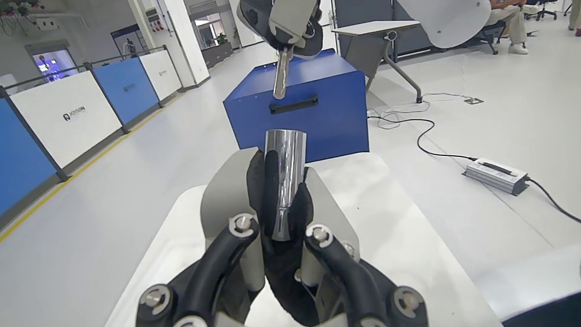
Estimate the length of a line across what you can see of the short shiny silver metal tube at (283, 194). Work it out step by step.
Physical size ≈ 5.1 cm
Edge pixels: (281, 240), (286, 130)
Size in the image = √((286 - 281)² + (240 - 130)²) = 110 px
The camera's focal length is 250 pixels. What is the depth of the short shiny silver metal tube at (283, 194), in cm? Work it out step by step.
Distance from the camera = focal length × physical size / size in the image = 250 × 5.1 / 110 = 11.6 cm
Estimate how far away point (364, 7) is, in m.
3.641
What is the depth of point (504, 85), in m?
2.324
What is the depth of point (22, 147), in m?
2.485
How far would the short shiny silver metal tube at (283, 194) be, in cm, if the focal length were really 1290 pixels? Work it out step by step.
Distance from the camera = focal length × physical size / size in the image = 1290 × 5.1 / 110 = 59.8 cm
